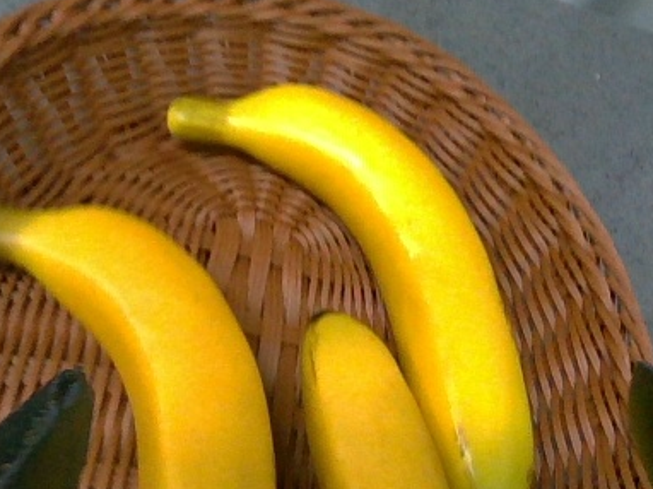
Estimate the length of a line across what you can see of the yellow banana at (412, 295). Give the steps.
Actual span ≈ 16.5 cm
Edge pixels: (260, 90), (533, 459)
Span in pixels = √((533 - 260)² + (459 - 90)²) = 459 px
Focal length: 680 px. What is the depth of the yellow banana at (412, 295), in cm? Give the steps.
Distance = focal length × actual span / span in pixels = 680 × 16.5 / 459 = 24.4 cm
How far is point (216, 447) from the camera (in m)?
0.18
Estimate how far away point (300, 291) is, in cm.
26.2
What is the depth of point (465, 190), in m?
0.28
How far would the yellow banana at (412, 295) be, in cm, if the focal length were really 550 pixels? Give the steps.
Distance = focal length × actual span / span in pixels = 550 × 16.5 / 459 = 19.8 cm
